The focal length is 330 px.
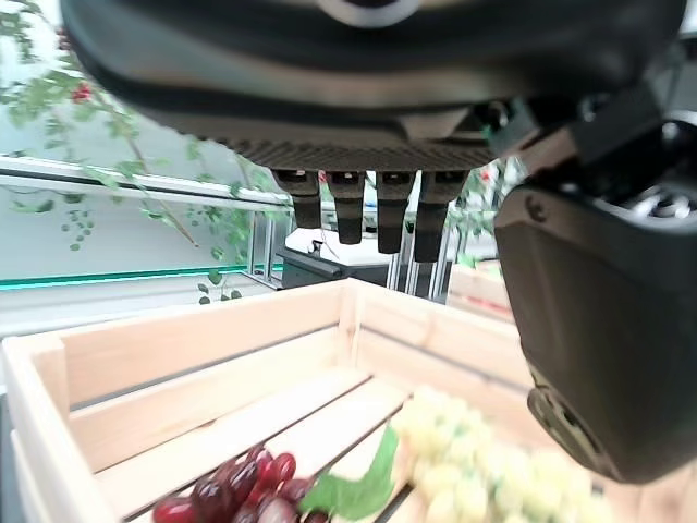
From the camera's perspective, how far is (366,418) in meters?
0.35

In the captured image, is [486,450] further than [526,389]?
No

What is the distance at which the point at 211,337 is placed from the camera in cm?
31.7

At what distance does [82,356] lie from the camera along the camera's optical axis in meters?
0.23

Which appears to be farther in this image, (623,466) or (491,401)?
(491,401)

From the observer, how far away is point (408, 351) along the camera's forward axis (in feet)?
1.35

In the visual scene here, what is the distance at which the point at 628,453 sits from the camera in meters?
0.08

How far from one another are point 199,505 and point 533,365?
21.6cm

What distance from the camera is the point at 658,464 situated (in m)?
0.08

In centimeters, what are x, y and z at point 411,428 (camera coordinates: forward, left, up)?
(28.7, -3.9, -13.6)

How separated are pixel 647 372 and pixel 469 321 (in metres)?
0.31

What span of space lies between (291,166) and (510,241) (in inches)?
2.16

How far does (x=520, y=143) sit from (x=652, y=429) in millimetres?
72

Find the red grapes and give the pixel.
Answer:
(234,486)

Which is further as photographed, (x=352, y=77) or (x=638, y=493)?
(x=638, y=493)

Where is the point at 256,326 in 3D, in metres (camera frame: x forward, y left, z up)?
(0.357, 0.118, -0.058)

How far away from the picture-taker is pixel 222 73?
4.8cm

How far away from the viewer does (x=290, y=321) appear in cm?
39.1
